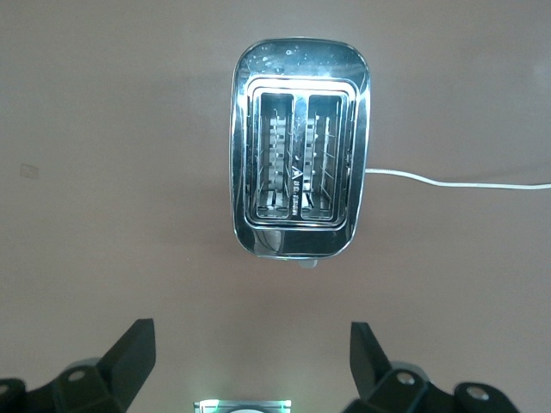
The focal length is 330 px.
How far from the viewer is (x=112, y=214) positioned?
1.890 ft

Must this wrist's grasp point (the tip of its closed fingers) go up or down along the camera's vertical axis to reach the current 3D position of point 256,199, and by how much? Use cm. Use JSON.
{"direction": "up", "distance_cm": 7.0}

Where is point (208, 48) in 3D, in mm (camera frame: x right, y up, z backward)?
(-107, 247, -514)

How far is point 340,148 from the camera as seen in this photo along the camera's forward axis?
38.5cm

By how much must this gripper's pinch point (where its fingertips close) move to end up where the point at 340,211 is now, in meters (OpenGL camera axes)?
(0.086, 0.056, -0.238)

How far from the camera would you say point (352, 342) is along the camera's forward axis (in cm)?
14.5

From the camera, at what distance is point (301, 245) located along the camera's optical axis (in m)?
0.399

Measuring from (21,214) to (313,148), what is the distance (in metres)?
0.526

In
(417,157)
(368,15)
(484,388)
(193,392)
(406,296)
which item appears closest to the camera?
(484,388)

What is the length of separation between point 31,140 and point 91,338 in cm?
37.7

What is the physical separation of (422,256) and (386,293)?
0.305 ft

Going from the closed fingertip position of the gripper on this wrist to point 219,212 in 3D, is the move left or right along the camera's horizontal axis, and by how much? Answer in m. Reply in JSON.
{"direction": "left", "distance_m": 0.090}

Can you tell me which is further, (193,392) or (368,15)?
(193,392)

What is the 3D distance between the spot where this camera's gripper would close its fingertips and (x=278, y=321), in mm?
487

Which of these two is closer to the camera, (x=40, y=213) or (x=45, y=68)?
(x=45, y=68)

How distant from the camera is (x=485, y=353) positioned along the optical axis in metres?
0.643

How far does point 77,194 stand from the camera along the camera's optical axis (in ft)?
1.862

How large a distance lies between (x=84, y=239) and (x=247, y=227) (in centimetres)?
36.4

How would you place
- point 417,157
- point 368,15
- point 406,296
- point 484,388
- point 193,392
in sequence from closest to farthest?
point 484,388, point 368,15, point 417,157, point 406,296, point 193,392

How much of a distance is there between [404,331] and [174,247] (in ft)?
1.501

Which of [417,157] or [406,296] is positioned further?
[406,296]

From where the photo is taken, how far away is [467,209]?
1.885ft

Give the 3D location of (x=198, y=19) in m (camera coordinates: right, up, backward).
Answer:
(-0.121, 0.288, -0.504)

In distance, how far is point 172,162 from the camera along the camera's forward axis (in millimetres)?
556

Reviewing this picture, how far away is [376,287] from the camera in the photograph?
2.001 feet

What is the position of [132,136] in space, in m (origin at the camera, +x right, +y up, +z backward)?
(-0.239, 0.118, -0.545)

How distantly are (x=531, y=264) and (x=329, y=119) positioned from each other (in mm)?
500
